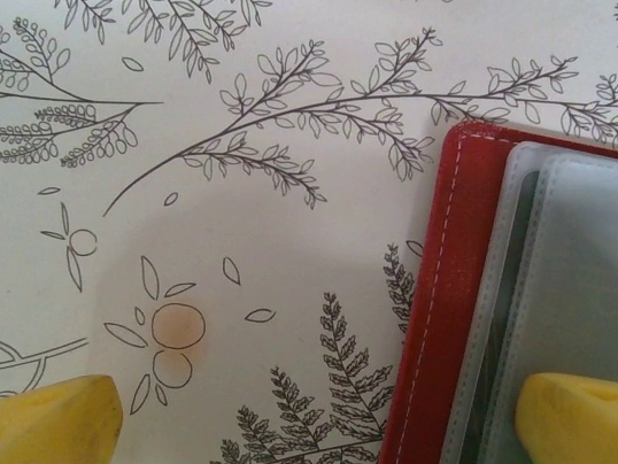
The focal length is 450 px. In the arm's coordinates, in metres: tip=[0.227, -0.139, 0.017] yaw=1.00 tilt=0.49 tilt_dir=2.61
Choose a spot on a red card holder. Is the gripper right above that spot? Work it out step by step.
Red card holder: at (425, 333)
Spot straight below the gripper: (340, 380)
Gap right in the picture ≈ 0.020 m
Gap up in the picture ≈ 0.012 m
Picture right, in the arm's axes = (cos(yaw), sin(yaw)) = (cos(1.00), sin(1.00)) = (0.540, 0.841)
Picture up, in the arm's axes = (-sin(yaw), cos(yaw)) = (-0.841, 0.540)
Move = gap right × picture right + gap up × picture up = 0.020 × (0.540, 0.841) + 0.012 × (-0.841, 0.540) = (0.001, 0.023) m
New position = tip + move = (0.227, -0.139) + (0.001, 0.023) = (0.228, -0.116) m
Length of the move = √(0.001² + 0.023²) = 0.023 m
Lined up (within 0.02 m)? 0.023 ≥ 0.02, so no
